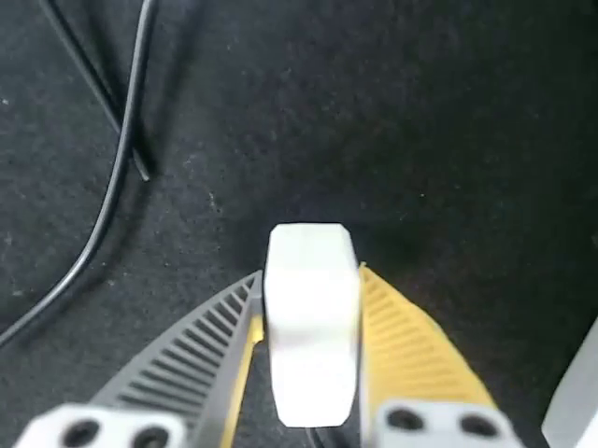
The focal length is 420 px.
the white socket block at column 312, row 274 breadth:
2.2 centimeters
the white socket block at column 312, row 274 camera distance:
10.2 centimeters
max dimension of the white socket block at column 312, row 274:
5.5 centimeters
